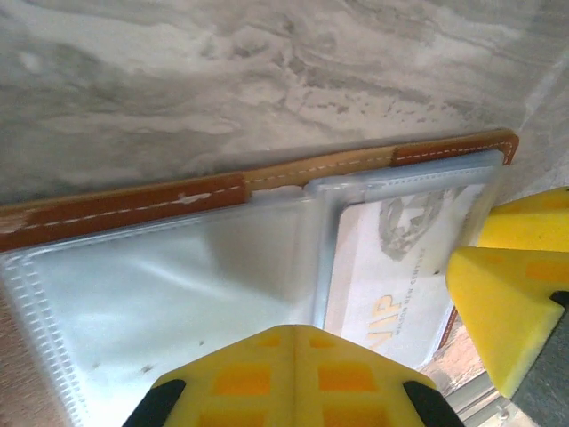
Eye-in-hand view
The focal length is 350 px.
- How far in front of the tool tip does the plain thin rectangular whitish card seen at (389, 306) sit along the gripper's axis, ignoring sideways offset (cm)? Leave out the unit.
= 2.7
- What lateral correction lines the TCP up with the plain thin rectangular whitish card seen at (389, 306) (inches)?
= 1.3 to the right
